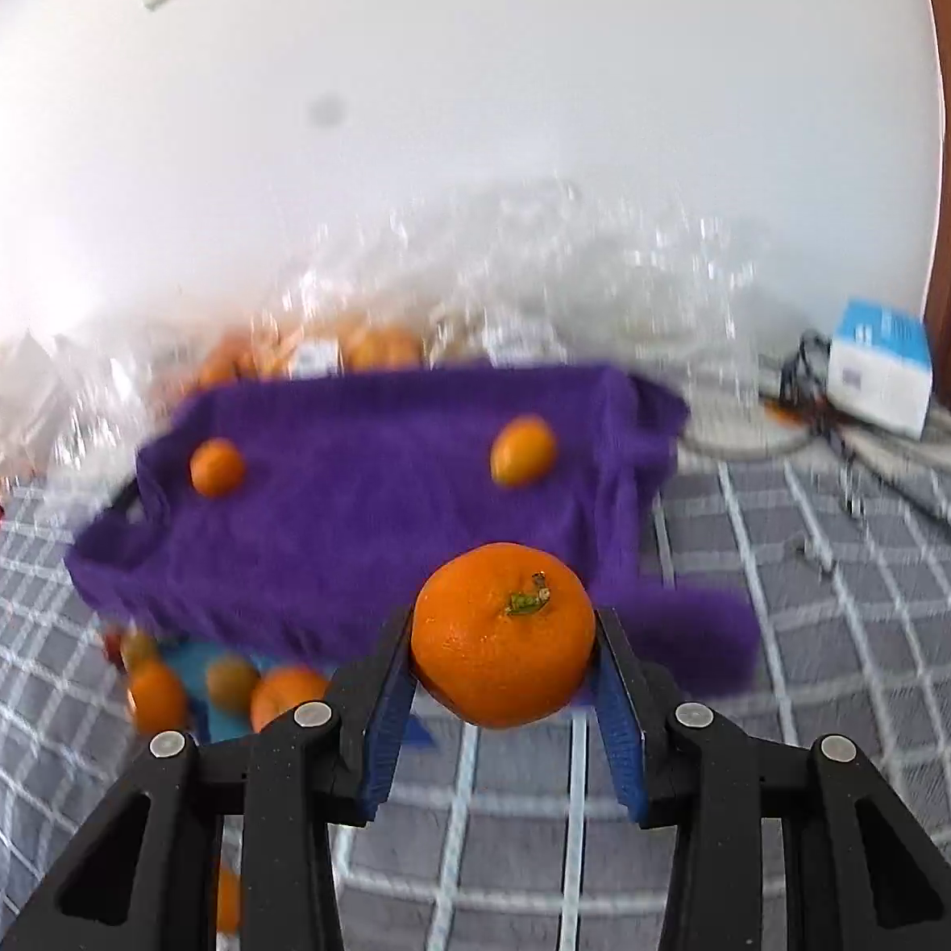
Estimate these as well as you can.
### Could a parallel gripper set to 2 inches close around the large orange at (504, 624)? Answer yes or no.
yes

### Depth of the large orange at (504, 624) from the viewer? Measure in inches. A rough figure will do.
4 inches

